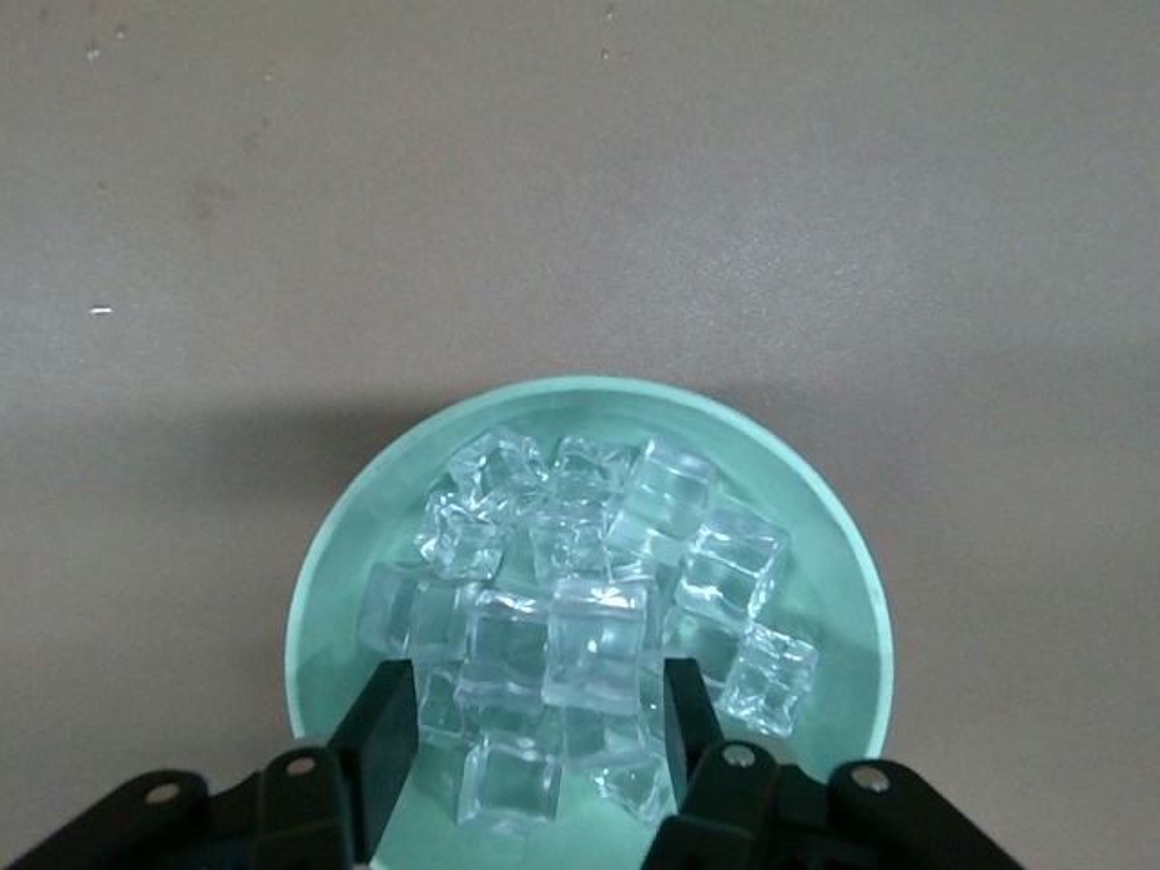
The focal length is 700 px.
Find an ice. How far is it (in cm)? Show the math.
Location: (771, 678)
Edges: (732, 665), (804, 695)
Span in the image = sqrt((804 - 732)**2 + (695 - 665)**2) = 78 px
True span ~ 1.9 cm
Distance = focal length * true span / span in the image = 700 * 1.9 / 78 = 17.1 cm
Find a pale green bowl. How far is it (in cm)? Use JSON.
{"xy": [831, 599], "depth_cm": 16.5}
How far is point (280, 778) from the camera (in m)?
0.110
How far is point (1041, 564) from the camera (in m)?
0.205
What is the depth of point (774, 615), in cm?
17.9
